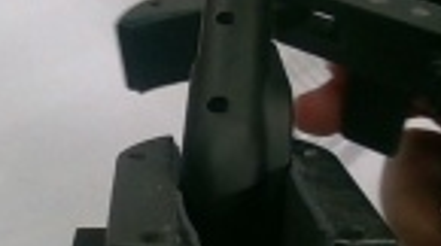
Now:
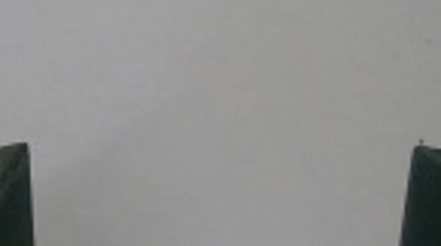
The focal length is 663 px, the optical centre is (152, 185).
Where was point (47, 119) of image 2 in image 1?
out of view
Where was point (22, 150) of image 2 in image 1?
on the gripper
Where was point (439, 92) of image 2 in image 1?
out of view
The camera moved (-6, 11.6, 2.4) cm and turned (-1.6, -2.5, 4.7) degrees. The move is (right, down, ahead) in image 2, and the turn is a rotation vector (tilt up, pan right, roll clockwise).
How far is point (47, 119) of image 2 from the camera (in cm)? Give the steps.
In image 1: out of view, so can't triangulate
Depth by eye ≈ 18.5 cm
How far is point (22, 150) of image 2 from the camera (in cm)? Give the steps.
In image 1: it moves with the camera, so can't triangulate
Depth by eye ≈ 10.7 cm
